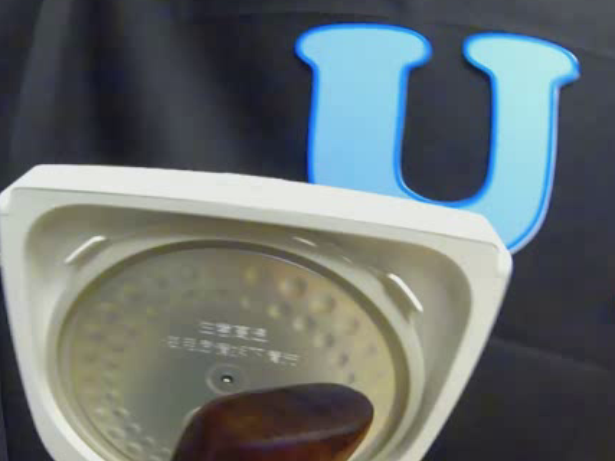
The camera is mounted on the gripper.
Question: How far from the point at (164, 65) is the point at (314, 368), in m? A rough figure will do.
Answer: Roughly 0.55 meters

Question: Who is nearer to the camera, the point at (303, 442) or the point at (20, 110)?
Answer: The point at (303, 442)

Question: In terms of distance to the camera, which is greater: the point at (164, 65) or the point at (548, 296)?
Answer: The point at (164, 65)

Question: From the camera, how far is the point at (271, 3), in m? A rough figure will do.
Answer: Roughly 0.55 meters

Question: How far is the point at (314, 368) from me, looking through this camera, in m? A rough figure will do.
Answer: Roughly 0.22 meters

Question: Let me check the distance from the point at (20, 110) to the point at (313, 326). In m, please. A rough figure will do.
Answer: Roughly 0.71 meters

